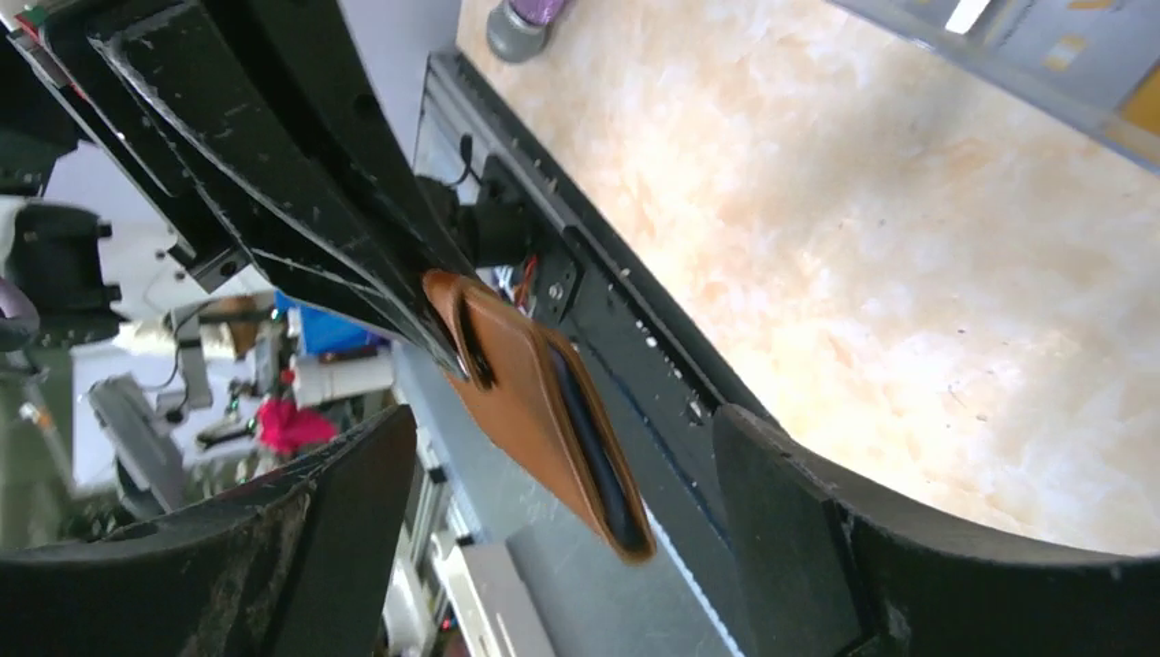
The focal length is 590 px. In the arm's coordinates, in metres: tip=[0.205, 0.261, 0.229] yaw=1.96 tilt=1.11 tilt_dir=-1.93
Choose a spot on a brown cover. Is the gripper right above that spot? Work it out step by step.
Brown cover: pixel (513, 400)
Where the gripper would land: (564, 414)
Error right in the image ≈ -0.021 m
Error up in the image ≈ -0.002 m
Image right, in the arm's axes = (cos(yaw), sin(yaw)) = (cos(1.96), sin(1.96)) = (-0.379, 0.925)
Image up, in the arm's axes = (-sin(yaw), cos(yaw)) = (-0.925, -0.379)
Move = error right × image right + error up × image up = -0.021 × (-0.379, 0.925) + (-0.002) × (-0.925, -0.379) = (0.010, -0.019) m
New position = tip + move = (0.205, 0.261) + (0.010, -0.019) = (0.215, 0.242) m
Distance to move = √(0.010² + (-0.019)²) = 0.021 m
Lined up (within 0.02 m)? 0.021 ≥ 0.02, so no
